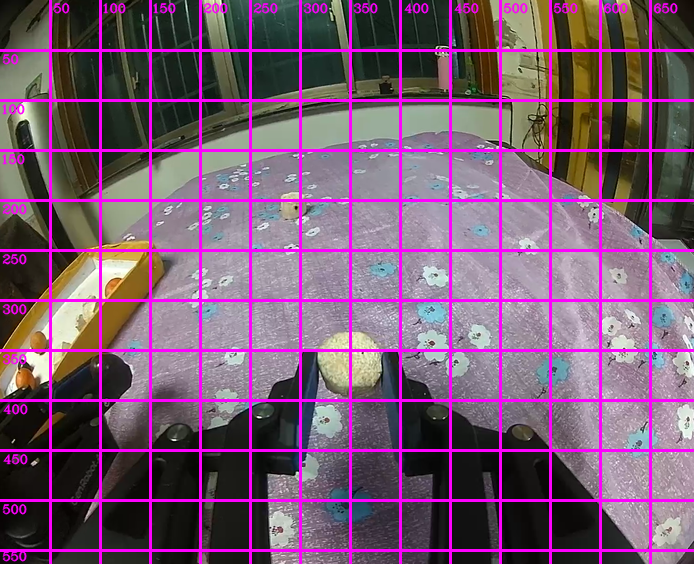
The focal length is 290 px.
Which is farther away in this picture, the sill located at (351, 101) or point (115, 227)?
point (115, 227)
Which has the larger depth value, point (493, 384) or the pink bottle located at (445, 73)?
pink bottle located at (445, 73)
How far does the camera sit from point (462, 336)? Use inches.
7.0
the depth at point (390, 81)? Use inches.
41.0
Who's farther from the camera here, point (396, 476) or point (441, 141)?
point (441, 141)
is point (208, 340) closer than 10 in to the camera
yes
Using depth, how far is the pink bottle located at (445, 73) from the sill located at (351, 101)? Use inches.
17.5
